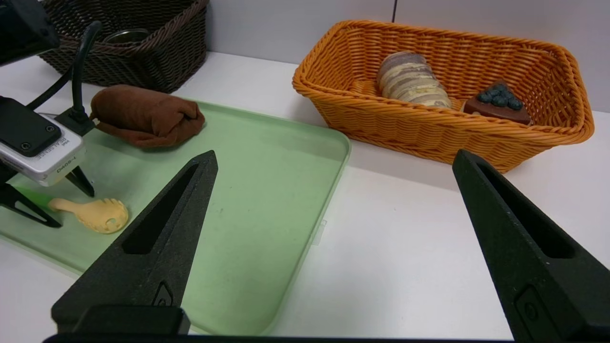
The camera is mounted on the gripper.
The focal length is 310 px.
the blueberry cake slice seen at (498, 102) depth ... 34.3 cm
distance to the dark basket seen at (143, 57) minus distance to the orange basket seen at (429, 133) ... 8.9 cm
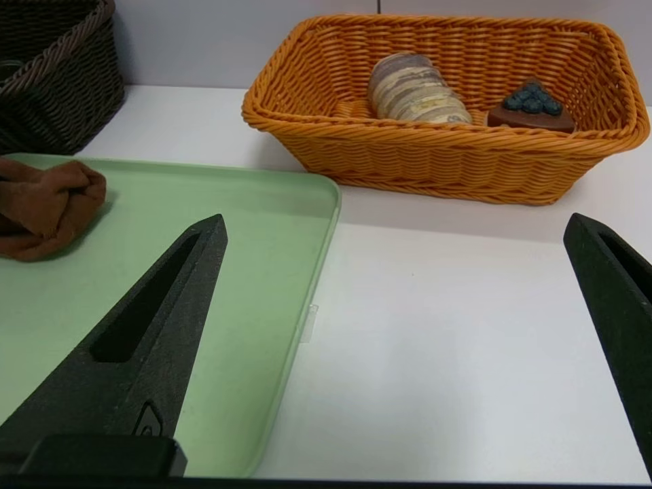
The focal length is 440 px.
point (517, 337) depth ... 28.5 cm
distance to the dark basket seen at (73, 102) minus distance to the orange basket seen at (447, 157) ... 15.1 cm
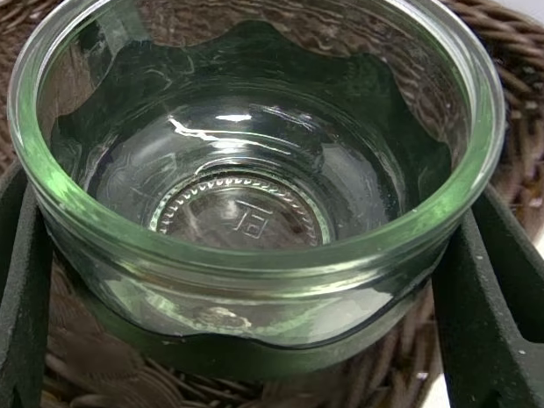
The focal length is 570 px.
point (431, 66) depth ... 11.1 cm
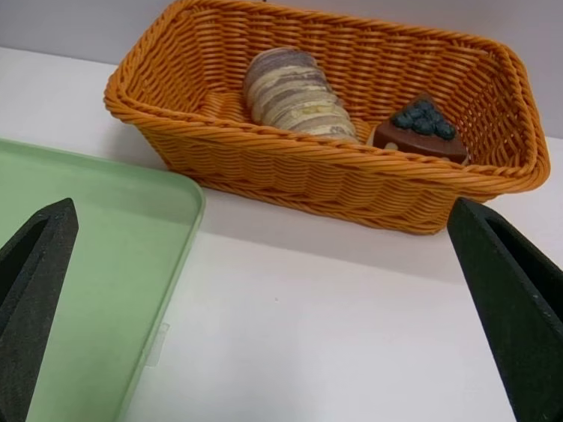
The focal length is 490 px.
point (309, 396) depth ... 28.6 cm
